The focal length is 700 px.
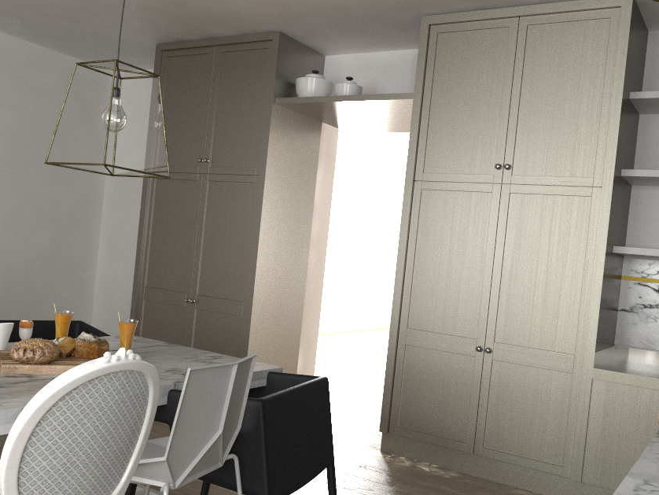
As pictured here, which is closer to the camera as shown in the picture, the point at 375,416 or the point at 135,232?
the point at 375,416

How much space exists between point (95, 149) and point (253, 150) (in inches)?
77.5

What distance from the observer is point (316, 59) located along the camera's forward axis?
4.66m

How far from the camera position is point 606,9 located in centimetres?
333

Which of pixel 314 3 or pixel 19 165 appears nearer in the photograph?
pixel 314 3

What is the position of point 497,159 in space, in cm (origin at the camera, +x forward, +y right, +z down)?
(356, 85, -44)

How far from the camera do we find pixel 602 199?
10.7 feet

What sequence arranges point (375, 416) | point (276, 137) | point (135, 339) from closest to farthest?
point (135, 339)
point (276, 137)
point (375, 416)

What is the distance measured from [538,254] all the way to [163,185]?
2.58 meters

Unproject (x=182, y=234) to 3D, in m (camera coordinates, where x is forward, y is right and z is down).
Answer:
(4.65, -0.99, -0.08)

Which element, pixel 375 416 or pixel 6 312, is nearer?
pixel 375 416

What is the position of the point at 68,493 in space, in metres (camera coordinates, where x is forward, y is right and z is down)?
(1.37, -0.52, 0.49)

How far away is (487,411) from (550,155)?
1.31 meters

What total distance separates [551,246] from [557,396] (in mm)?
716

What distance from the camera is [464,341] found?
3.59m

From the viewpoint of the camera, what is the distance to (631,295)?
3662mm

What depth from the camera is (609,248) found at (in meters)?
3.33

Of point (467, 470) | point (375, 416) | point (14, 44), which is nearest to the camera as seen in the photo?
point (467, 470)

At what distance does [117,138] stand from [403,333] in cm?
187

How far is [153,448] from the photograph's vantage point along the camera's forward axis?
2.07m

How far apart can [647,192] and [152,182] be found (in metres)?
3.10

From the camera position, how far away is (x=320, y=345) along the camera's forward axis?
7793 mm

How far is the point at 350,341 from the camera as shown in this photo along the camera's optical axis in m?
8.42
